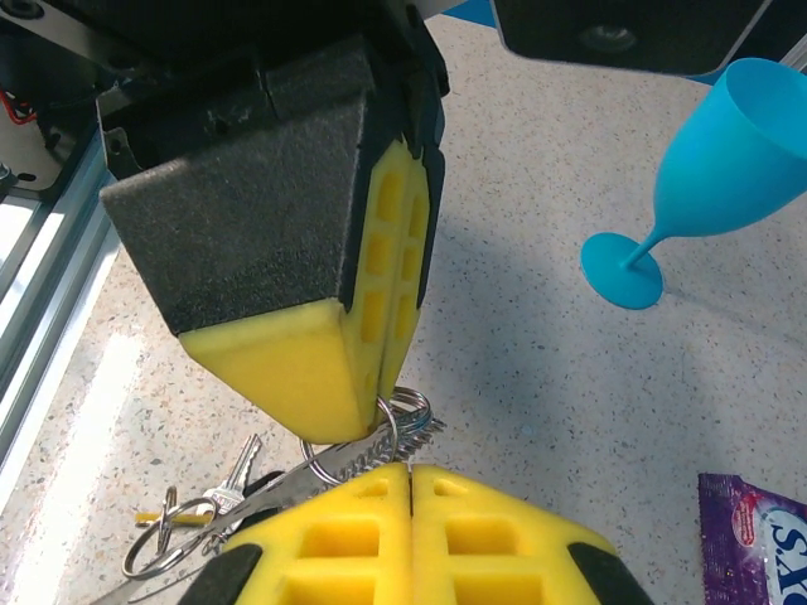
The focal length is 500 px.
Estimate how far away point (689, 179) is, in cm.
29.5
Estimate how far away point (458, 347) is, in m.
0.34
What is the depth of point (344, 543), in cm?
7.3
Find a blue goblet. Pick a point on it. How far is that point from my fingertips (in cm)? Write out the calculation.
Where the fingertips would meet: at (412, 490), depth ≈ 9.3 cm
Blue goblet: at (706, 164), depth ≈ 28.0 cm
Ahead = object depth - fingertip depth = 28.0 - 9.3 = 18.7 cm
Right of the fingertips ≈ 17.1 cm
Down from the fingertips ≈ -11.7 cm
Total distance = sqrt(ahead^2 + right^2 + down^2) = sqrt(18.7^2 + 17.1^2 + (-11.7)^2) = 27.9 cm
